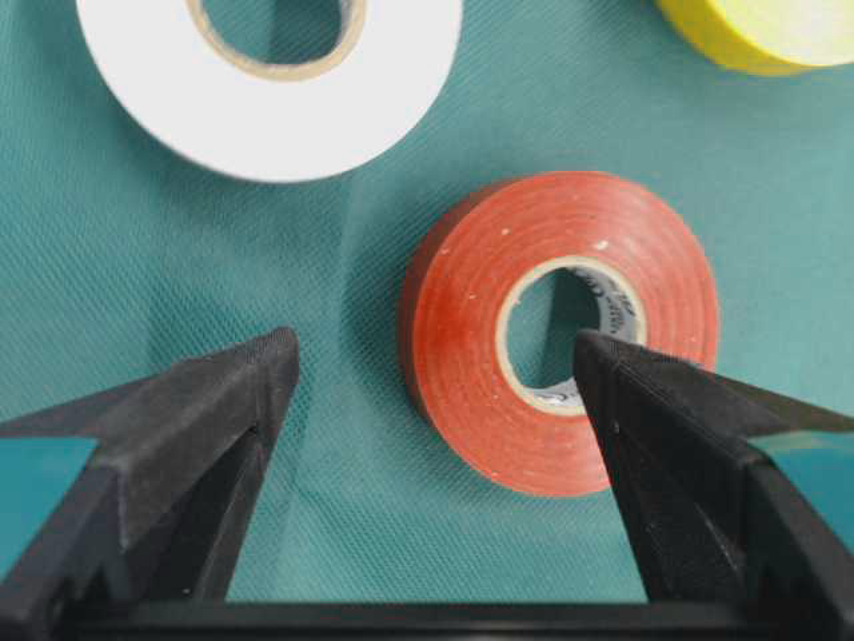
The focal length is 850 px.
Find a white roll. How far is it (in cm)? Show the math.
Location: (254, 120)
Edges: (112, 91), (438, 91)
Apparent size = 438 - 112 = 326 px
Physical size ~ 6.5 cm
Depth = focal length * physical size / apparent size = 850 * 6.5 / 326 = 16.9 cm
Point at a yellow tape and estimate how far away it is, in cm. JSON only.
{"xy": [754, 36], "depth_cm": 19.6}
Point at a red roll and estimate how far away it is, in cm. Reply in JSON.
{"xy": [597, 226], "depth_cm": 19.0}
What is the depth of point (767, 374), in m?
0.227
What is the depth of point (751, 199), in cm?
22.0
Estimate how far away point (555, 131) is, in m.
0.205
